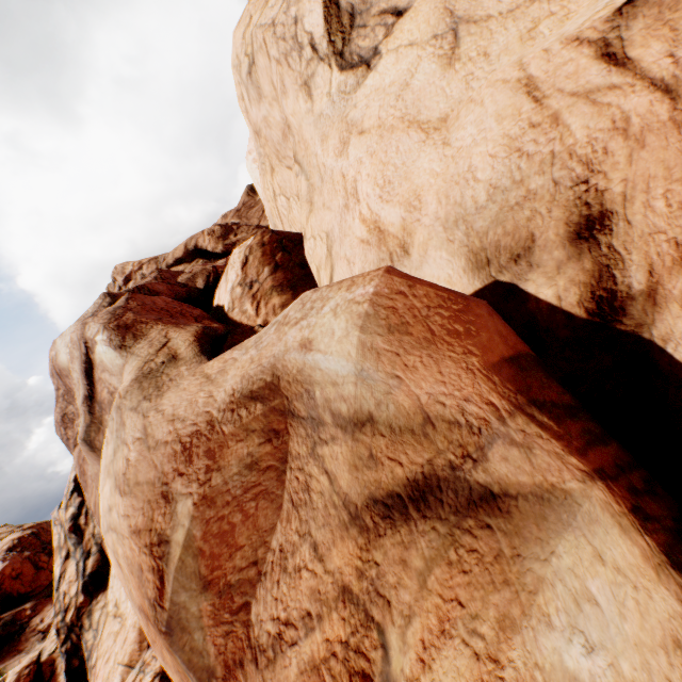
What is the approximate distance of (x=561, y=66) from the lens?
3.83 metres

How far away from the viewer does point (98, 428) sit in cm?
780

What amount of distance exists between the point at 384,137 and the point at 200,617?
7.44m

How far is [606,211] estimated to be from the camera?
3422 millimetres

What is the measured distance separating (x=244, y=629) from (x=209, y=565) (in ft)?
2.65

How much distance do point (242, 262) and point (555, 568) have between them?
8.47 meters

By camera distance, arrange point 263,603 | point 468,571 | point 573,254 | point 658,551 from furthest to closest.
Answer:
point 263,603 → point 573,254 → point 468,571 → point 658,551

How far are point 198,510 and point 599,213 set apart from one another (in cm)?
566

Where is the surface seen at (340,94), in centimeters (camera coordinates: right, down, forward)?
(-1, -522, 721)

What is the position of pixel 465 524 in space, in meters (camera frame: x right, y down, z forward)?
(1.17, 1.74, 3.22)

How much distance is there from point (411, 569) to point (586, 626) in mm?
1396

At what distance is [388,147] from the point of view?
575 cm

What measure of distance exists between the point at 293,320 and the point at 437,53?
5188mm

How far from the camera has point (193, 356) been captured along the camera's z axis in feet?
19.3

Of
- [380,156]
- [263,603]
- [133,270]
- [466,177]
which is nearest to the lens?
[263,603]

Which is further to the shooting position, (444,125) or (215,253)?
(215,253)

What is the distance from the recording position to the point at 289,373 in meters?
4.05

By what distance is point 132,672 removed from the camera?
8773 millimetres

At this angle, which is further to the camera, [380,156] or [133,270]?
[133,270]

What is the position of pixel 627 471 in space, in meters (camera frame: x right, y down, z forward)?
(2.45, 1.12, 2.93)

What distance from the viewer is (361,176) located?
6.02 m

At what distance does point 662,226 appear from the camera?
3176 mm

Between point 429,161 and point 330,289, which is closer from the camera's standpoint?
point 330,289
